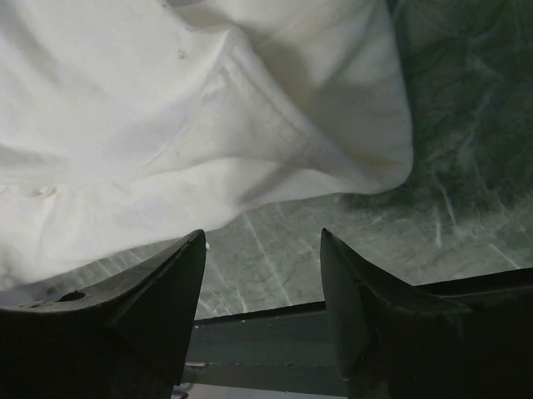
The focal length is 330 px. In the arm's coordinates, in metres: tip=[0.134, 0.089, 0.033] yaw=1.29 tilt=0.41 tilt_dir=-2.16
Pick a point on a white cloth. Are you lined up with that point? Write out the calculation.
White cloth: pixel (156, 120)
Going straight down, the gripper lands at: (283, 200)
Error right in the image ~ -0.070 m
Error up in the image ~ 0.032 m
Image right, in the arm's axes = (cos(yaw), sin(yaw)) = (cos(1.29), sin(1.29)) = (0.277, 0.961)
Image up, in the arm's axes = (-sin(yaw), cos(yaw)) = (-0.961, 0.277)
Move = error right * image right + error up * image up = -0.070 * (0.277, 0.961) + 0.032 * (-0.961, 0.277) = (-0.050, -0.058) m
New position = tip + move = (0.134, 0.089) + (-0.050, -0.058) = (0.084, 0.031) m
Length of the move = sqrt((-0.050)**2 + (-0.058)**2) = 0.077 m
Lined up (within 0.02 m)? 0.077 >= 0.02, so no
